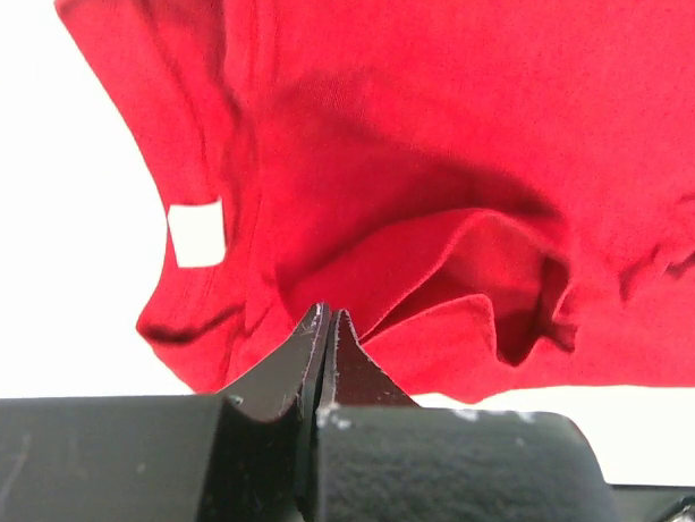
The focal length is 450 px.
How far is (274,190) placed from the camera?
184mm

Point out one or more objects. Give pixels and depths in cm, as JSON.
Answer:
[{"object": "white label", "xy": [196, 234], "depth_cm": 18.7}, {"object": "red cloth", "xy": [460, 137], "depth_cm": 17.2}]

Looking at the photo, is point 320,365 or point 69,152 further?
point 69,152

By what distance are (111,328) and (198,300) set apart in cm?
5.6

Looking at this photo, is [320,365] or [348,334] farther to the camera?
[348,334]

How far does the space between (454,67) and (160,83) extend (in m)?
0.101

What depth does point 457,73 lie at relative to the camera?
158mm

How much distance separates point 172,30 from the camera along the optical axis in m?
0.140

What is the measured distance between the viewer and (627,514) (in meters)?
0.467

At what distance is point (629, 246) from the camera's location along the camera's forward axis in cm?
21.3

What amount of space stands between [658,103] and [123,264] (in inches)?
9.31

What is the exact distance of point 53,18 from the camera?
5.68 inches

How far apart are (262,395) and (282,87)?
0.115 meters

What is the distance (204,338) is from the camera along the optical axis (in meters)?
0.230

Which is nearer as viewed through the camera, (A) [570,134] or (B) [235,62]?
(B) [235,62]

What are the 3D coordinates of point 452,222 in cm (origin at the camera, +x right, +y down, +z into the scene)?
(4.3, -1.5, 18.1)

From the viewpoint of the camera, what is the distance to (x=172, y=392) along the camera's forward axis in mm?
269

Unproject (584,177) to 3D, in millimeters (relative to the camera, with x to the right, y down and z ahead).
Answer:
(99, -35, 186)
